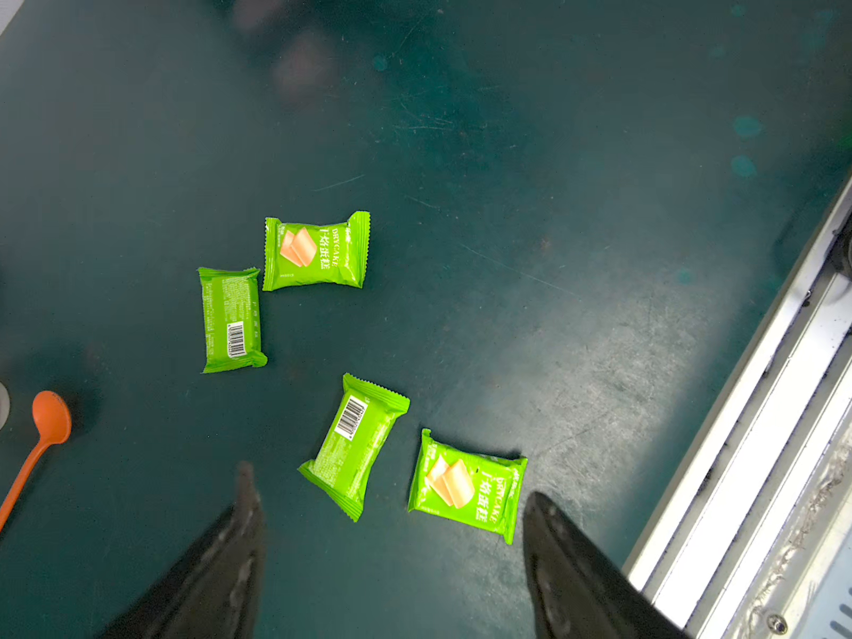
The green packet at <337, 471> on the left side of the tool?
Yes
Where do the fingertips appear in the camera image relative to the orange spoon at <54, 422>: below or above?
Below
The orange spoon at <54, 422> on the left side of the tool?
Yes
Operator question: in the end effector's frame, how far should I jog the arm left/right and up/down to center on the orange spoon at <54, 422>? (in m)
0.27 metres left / 0.12 metres down
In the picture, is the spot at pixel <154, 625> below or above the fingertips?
Below
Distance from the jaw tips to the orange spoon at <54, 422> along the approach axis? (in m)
0.16 metres
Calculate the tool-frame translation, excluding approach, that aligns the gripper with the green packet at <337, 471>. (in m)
0.04 metres left / 0.12 metres down
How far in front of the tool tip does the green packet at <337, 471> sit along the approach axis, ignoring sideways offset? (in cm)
11 centimetres
